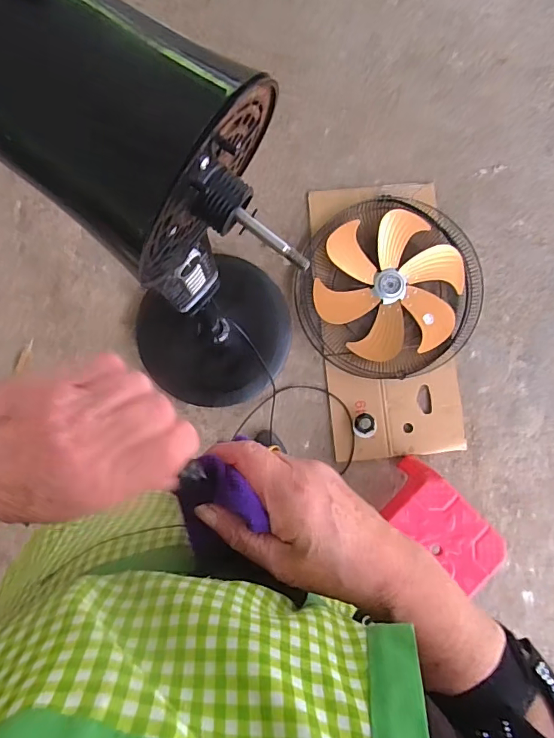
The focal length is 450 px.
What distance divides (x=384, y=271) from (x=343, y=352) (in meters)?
0.255

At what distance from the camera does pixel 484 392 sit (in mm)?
1305

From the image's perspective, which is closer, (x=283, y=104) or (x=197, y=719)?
(x=197, y=719)

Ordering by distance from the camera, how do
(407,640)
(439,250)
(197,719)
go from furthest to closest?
(439,250), (407,640), (197,719)

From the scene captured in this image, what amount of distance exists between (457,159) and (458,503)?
38.68 inches

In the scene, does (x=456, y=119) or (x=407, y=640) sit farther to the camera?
(x=456, y=119)

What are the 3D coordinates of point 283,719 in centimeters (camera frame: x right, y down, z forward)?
(0.3, 13.3, 17.1)

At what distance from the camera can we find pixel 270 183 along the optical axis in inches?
51.84

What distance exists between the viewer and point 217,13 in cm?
132.1

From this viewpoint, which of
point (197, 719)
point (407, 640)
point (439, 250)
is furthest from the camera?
point (439, 250)

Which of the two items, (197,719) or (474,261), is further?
(474,261)

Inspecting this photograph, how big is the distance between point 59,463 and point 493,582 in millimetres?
1414

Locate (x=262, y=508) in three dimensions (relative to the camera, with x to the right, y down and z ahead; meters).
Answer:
(-0.008, 0.076, 0.245)

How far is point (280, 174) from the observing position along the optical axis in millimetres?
1323

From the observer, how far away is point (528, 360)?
1344 millimetres

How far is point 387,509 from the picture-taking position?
116.3cm

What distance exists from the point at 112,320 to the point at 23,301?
24.7cm

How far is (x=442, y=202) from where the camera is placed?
52.57 inches

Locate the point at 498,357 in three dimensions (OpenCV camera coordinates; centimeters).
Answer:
(65.2, -3.4, 132.8)

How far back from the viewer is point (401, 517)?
109.0 centimetres

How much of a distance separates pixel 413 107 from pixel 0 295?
1321 millimetres

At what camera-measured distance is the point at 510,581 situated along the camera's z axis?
4.197ft

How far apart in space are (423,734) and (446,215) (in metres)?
1.382
